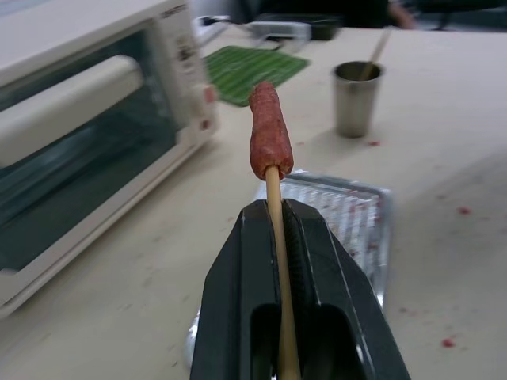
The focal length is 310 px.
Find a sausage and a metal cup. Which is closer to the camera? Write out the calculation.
Sausage: at (270, 144), depth ≈ 12.0 cm
Metal cup: at (354, 94), depth ≈ 36.5 cm
Depths: 12.0 < 36.5
Closer to the camera: sausage
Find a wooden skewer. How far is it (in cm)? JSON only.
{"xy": [287, 351], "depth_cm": 6.6}
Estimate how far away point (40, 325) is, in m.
0.28
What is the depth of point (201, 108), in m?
0.37
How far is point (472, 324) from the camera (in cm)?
22.0
